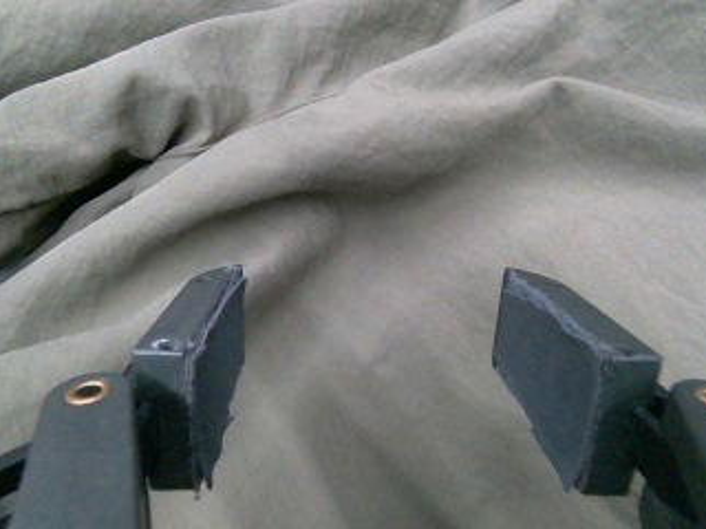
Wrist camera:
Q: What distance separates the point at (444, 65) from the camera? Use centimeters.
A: 17 centimetres
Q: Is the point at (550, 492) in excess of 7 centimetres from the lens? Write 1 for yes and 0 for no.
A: 1
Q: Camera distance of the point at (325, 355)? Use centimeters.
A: 13 centimetres
